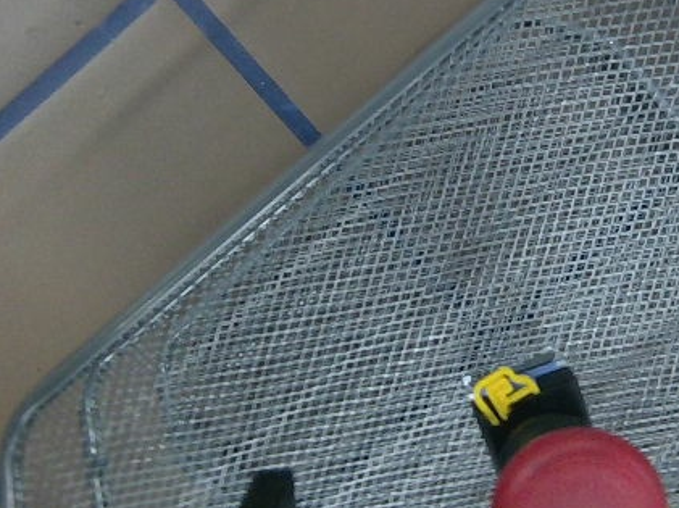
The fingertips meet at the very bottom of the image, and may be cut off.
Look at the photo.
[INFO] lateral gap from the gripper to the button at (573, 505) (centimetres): right by 1.9
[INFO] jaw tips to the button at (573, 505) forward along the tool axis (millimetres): 11
